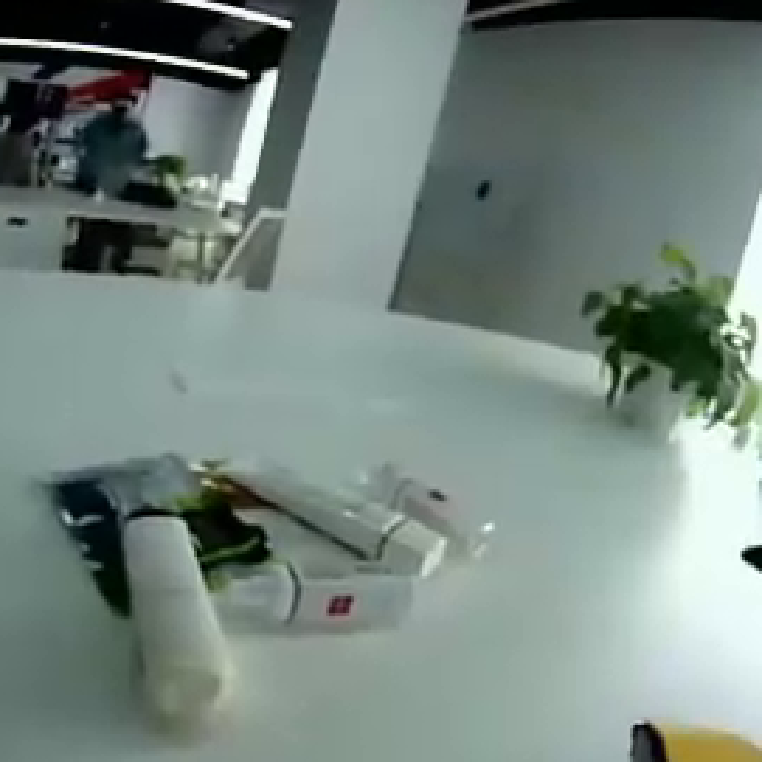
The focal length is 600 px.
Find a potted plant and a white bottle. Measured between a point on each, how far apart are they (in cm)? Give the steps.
Potted plant: at (679, 338), depth ~ 89.9 cm
White bottle: at (175, 617), depth ~ 28.0 cm
Gap in the image plane ~ 79.7 cm
Depth gap = 89.9 - 28.0 = 61.9 cm
Straight-line distance = sqrt(gap in the image plane**2 + depth gap**2) = sqrt(79.7**2 + 61.9**2) = 100.9 cm
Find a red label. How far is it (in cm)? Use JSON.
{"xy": [319, 600], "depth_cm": 34.7}
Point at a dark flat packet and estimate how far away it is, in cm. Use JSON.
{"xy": [94, 513], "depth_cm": 39.8}
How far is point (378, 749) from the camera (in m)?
0.276
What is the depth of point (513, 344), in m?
1.409
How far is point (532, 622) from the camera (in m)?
0.398
